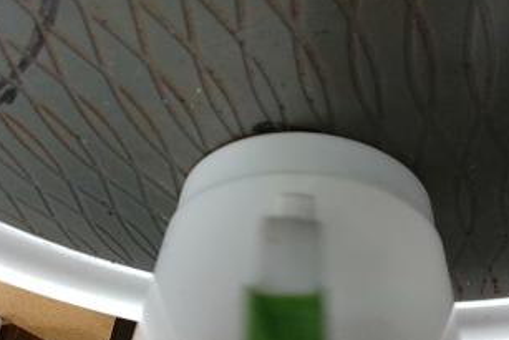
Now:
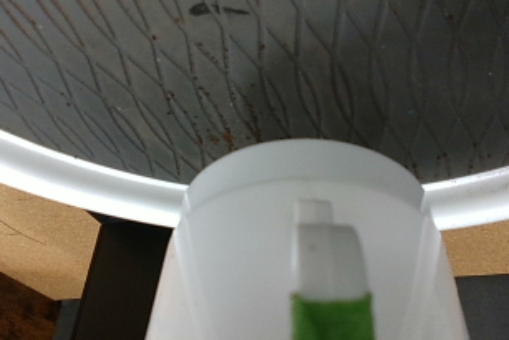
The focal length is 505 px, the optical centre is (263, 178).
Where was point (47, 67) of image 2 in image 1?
[89, 178]
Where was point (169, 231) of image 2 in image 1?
hidden
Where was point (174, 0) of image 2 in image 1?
[237, 118]
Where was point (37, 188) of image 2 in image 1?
[70, 296]
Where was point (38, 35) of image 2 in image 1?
[83, 149]
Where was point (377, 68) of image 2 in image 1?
[464, 186]
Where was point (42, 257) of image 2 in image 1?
[62, 314]
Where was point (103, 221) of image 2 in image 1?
hidden
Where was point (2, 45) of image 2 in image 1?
[41, 158]
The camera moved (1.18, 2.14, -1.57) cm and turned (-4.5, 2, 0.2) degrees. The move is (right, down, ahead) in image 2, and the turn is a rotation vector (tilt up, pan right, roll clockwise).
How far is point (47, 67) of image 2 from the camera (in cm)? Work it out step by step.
Match in image 1: (89, 178)
Lens distortion: small
With the camera's turn undone = (89, 178) rotated by (4.5, -2, -0.2) degrees = (68, 139)
Shift in y = 139 - 67 = 72 px
Pixels from centre = 139 - 178 = -39 px
Depth = (focal length × move down - pixels from centre × move ahead) / shift = (505 × 2.14 - (-39) × (-1.57)) / 72 = (1080.7 - 61.23) / 72 = 1019.47 / 72 = 14.2 cm
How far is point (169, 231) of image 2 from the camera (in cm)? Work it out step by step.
Match in image 1: hidden, so can't triangulate
Depth by eye ≈ 52.0 cm
